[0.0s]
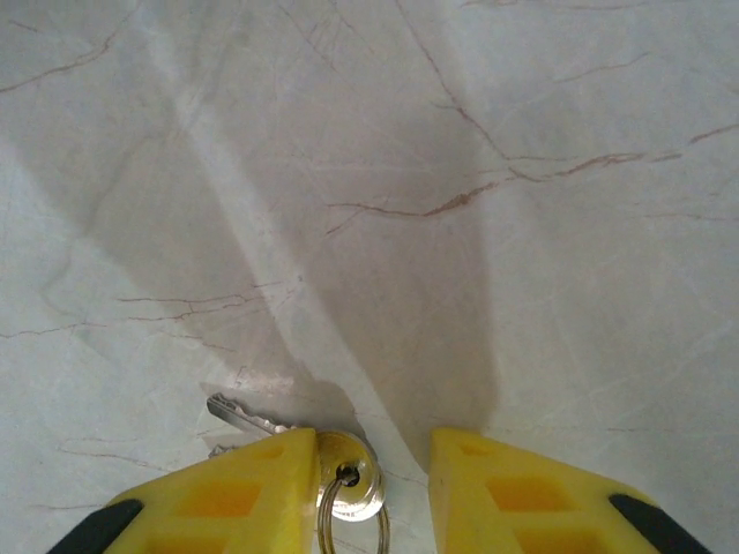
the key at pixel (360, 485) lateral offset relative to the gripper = Left by 2 millimetres
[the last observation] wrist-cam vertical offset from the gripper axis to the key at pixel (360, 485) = Down by 9 millimetres
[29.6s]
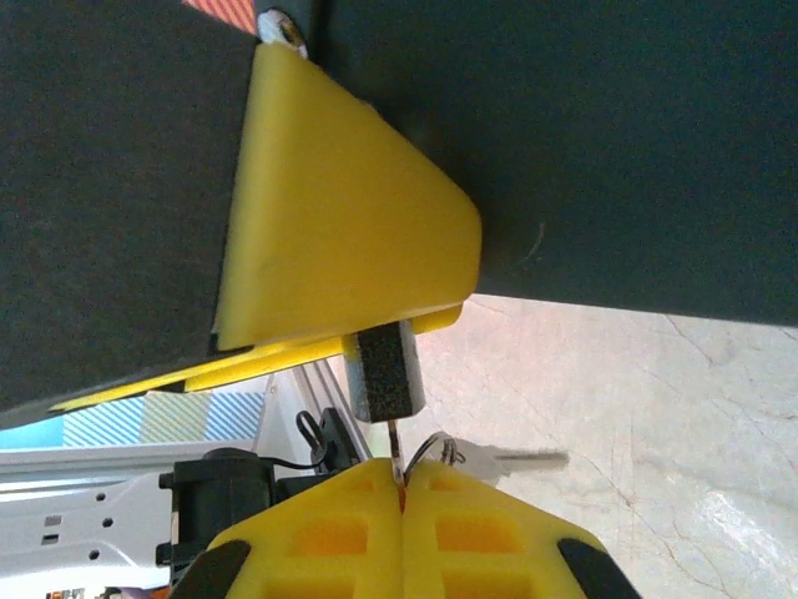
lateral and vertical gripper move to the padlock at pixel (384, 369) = Left by 3 millimetres, then up by 29 millimetres
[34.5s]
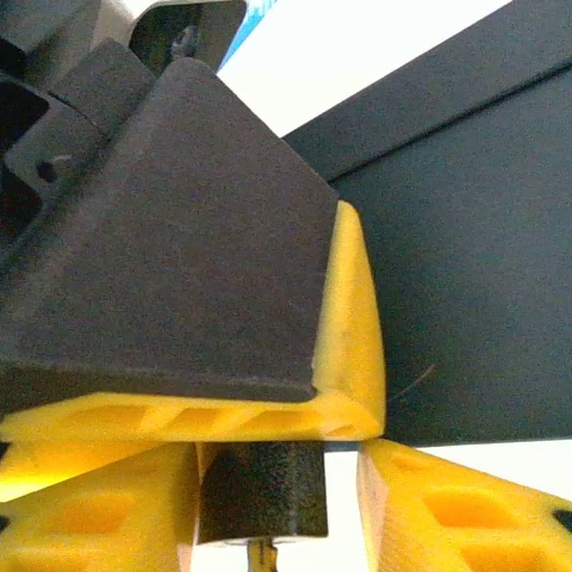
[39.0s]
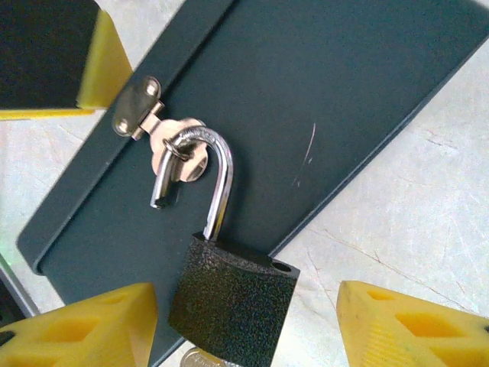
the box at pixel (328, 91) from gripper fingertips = 66 millimetres
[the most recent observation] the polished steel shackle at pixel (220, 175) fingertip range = 39 millimetres
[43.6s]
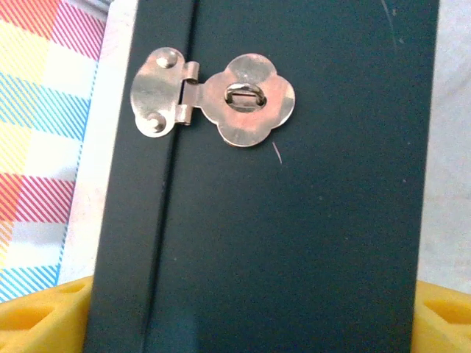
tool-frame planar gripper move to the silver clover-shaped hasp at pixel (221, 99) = Left by 4 millimetres, then up by 57 millimetres
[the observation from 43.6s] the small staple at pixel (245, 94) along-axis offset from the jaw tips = 11 millimetres
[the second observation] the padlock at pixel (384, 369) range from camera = 77 millimetres
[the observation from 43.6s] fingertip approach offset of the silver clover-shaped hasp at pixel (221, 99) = 10 millimetres
